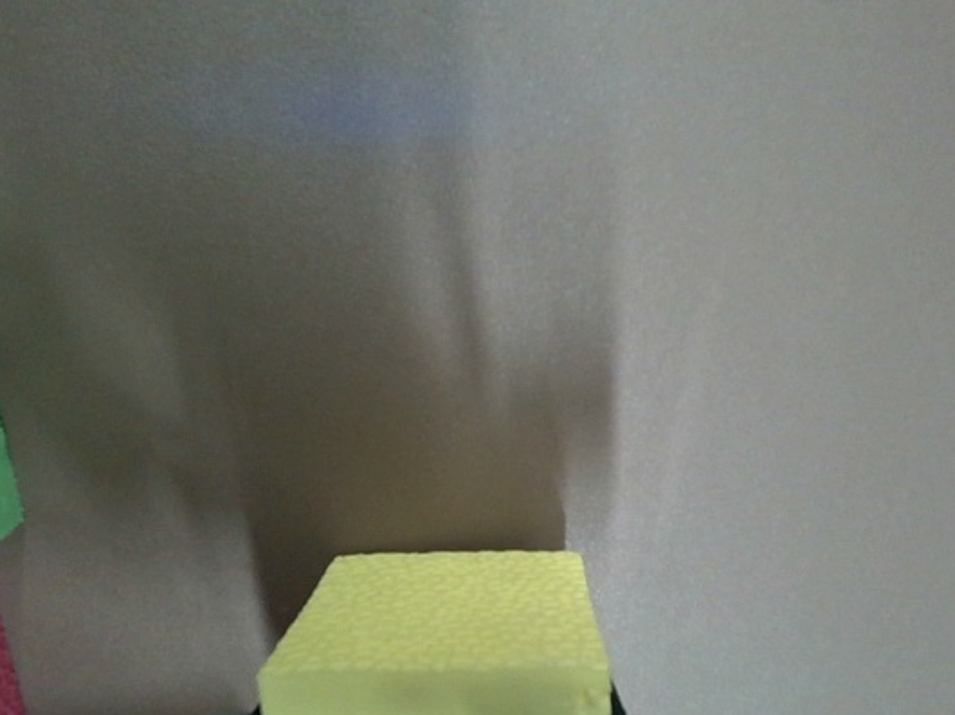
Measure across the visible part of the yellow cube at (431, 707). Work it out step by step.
True size ≈ 5.8 cm
Edge pixels: (262, 707), (609, 707)
Apparent size = 609 - 262 = 347 px
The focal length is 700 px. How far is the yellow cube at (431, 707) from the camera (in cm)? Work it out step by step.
Depth = focal length · true size / apparent size = 700 · 5.8 / 347 = 11.7 cm
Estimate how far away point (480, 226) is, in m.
0.150
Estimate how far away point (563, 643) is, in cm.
12.3
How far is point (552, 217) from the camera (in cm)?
15.1
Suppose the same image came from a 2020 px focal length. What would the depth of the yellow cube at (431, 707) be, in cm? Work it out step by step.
Depth = focal length · true size / apparent size = 2020 · 5.8 / 347 = 33.8 cm
